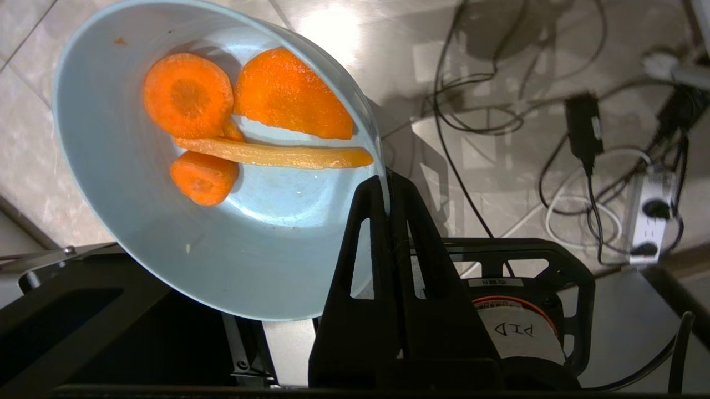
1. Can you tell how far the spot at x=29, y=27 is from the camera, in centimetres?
about 79.9 centimetres
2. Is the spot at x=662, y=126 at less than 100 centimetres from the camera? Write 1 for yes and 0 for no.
1
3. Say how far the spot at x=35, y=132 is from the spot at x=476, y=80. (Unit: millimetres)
about 1052 millimetres
